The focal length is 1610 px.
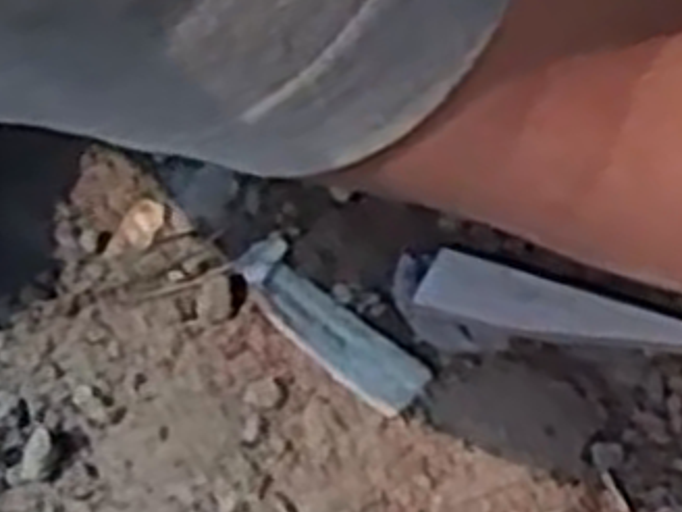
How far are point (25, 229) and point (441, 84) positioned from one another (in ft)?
1.268

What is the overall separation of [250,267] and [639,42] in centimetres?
34.4

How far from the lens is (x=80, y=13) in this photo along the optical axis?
21.1 centimetres

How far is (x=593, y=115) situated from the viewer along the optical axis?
9.23 inches

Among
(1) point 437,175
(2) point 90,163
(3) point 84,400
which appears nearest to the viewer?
(1) point 437,175

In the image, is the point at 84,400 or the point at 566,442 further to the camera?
the point at 84,400

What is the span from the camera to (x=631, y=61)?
0.235 m

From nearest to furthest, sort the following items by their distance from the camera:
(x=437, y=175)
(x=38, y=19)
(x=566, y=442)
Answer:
(x=38, y=19) → (x=437, y=175) → (x=566, y=442)

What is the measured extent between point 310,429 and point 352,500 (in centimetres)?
3.4

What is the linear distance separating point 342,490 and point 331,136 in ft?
0.926

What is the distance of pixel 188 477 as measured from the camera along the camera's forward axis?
0.520 metres

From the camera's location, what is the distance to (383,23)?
219 millimetres

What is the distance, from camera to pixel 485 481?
0.493 metres

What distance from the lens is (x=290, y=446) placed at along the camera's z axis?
0.521 m

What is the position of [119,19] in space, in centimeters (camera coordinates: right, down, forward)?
(-2.9, -3.1, 21.3)

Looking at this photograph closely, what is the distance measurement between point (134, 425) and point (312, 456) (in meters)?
0.063

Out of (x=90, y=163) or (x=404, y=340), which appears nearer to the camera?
(x=404, y=340)

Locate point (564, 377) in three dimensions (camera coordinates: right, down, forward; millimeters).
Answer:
(71, 39, 513)

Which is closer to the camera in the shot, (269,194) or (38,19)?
(38,19)

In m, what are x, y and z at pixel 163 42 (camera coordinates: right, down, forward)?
(-0.024, -0.029, 0.218)

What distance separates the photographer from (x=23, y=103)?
0.234 meters

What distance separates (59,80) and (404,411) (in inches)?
12.04

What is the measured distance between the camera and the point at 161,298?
0.569 m
